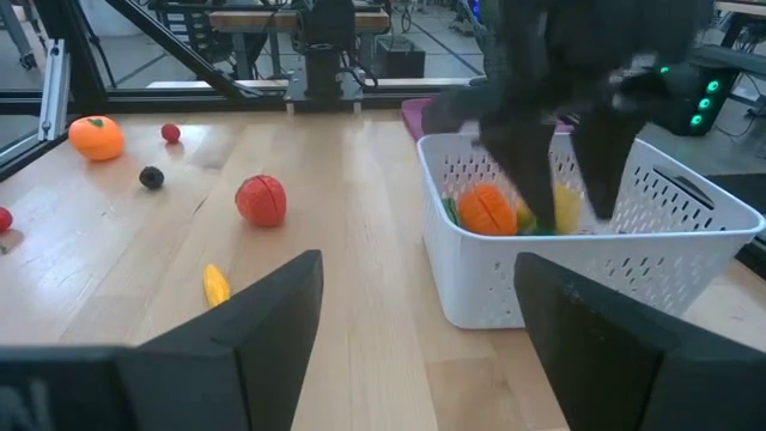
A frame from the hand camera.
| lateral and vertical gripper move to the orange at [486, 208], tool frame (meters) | right: 0.07; down: 0.05 |
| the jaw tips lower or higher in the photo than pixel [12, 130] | lower |
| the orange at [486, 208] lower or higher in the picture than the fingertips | higher |
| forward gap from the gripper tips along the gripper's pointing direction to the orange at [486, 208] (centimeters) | 20 |
